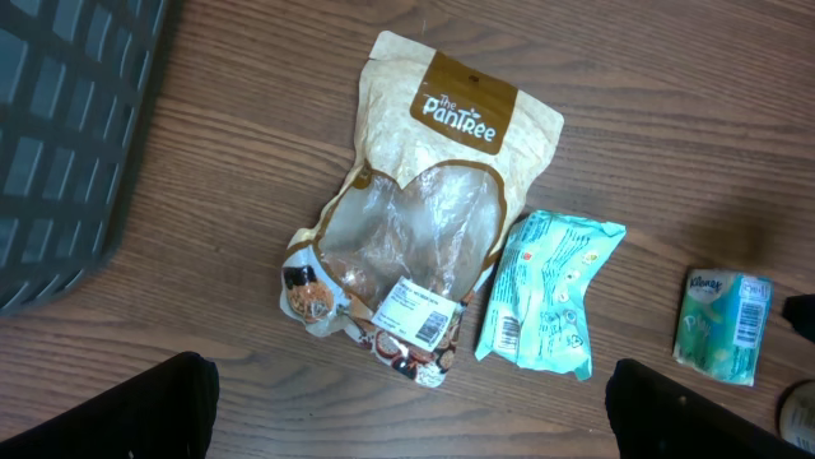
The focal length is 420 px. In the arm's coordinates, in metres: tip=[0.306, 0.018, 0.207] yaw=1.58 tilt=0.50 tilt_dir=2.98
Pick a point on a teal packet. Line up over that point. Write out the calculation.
Teal packet: pixel (558, 249)
Where the gripper would land: (381, 291)
Offset right in the image ≈ 0.122 m
Offset up in the image ≈ 0.029 m
Image right, in the arm's axes = (cos(yaw), sin(yaw)) = (cos(1.58), sin(1.58)) = (-0.009, 1.000)
Image up, in the arm's axes = (-sin(yaw), cos(yaw)) = (-1.000, -0.009)
Move = offset right × image right + offset up × image up = 0.122 × (-0.009, 1.000) + 0.029 × (-1.000, -0.009) = (-0.030, 0.122) m
New position = tip + move = (0.306, 0.018) + (-0.030, 0.122) = (0.276, 0.140) m
Distance to move = √((-0.030)² + 0.122²) = 0.126 m
Lined up before moving (within 0.02 m)? 0.126 ≥ 0.02, so no
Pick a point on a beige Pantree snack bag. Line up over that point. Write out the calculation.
Beige Pantree snack bag: pixel (386, 268)
Where the gripper would land: (381, 291)
Offset right in the image ≈ 0.003 m
Offset up in the image ≈ 0.015 m
Image right, in the arm's axes = (cos(yaw), sin(yaw)) = (cos(1.58), sin(1.58)) = (-0.009, 1.000)
Image up, in the arm's axes = (-sin(yaw), cos(yaw)) = (-1.000, -0.009)
Move = offset right × image right + offset up × image up = 0.003 × (-0.009, 1.000) + 0.015 × (-1.000, -0.009) = (-0.015, 0.003) m
New position = tip + move = (0.306, 0.018) + (-0.015, 0.003) = (0.291, 0.021) m
Distance to move = √((-0.015)² + 0.003²) = 0.015 m
Lined up before moving (within 0.02 m)? 0.015 < 0.02, so yes
